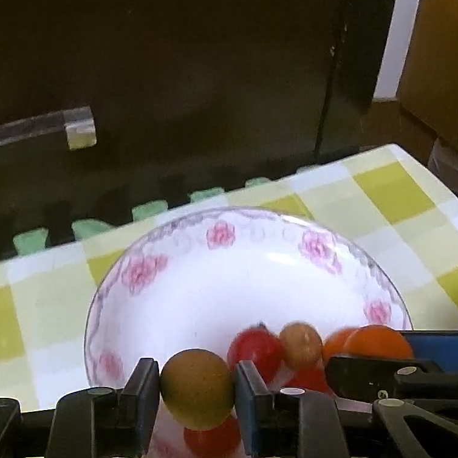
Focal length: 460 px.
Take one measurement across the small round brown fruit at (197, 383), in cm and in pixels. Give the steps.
Actual size ≈ 2.8 cm
Edge pixels: (197, 349), (197, 430)
Size in the image = 430 - 349 = 81 px
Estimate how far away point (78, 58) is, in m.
0.245
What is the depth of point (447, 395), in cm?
12.1
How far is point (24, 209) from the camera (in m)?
0.307
